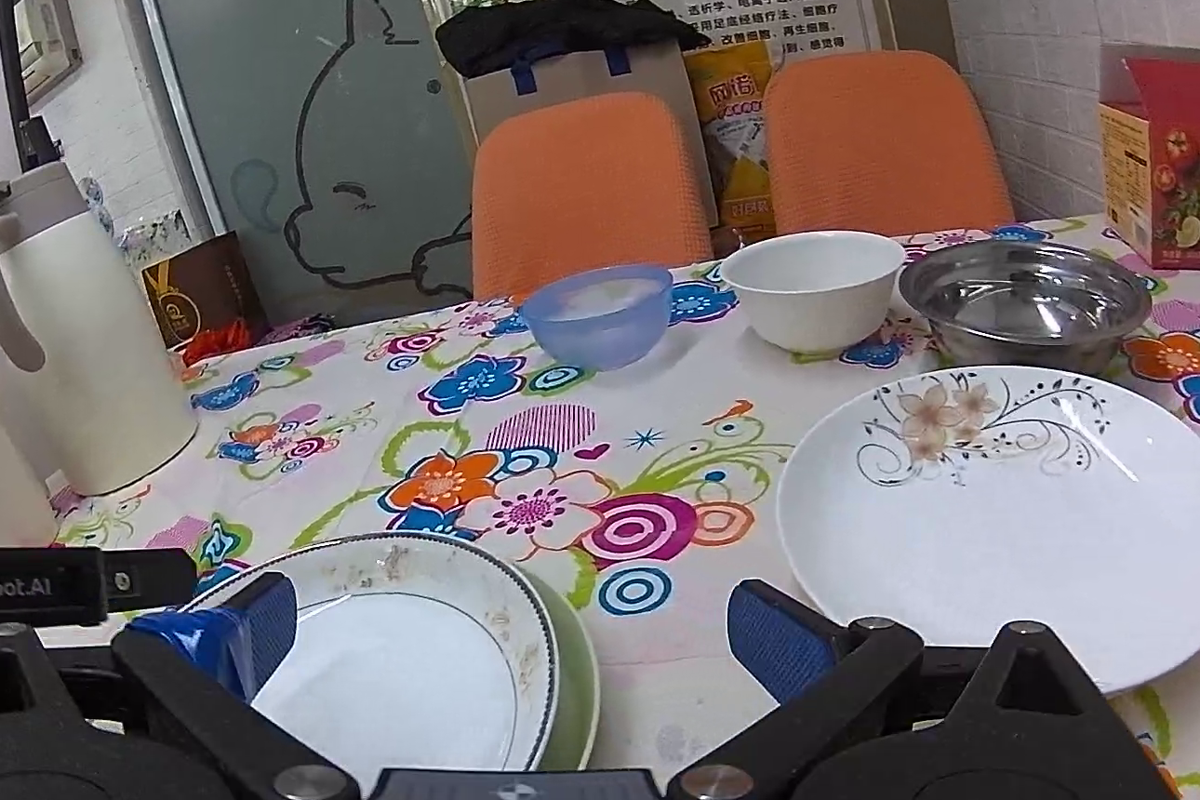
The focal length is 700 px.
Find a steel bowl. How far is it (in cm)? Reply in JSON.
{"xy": [996, 300], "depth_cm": 31.9}
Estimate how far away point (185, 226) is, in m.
1.79
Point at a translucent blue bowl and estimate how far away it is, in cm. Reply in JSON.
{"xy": [589, 330], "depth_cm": 40.4}
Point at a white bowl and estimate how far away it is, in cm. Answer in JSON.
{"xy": [842, 297], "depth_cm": 33.4}
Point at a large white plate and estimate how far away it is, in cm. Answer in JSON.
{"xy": [961, 502], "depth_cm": 22.8}
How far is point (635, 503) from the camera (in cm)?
30.1
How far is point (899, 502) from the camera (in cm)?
24.0
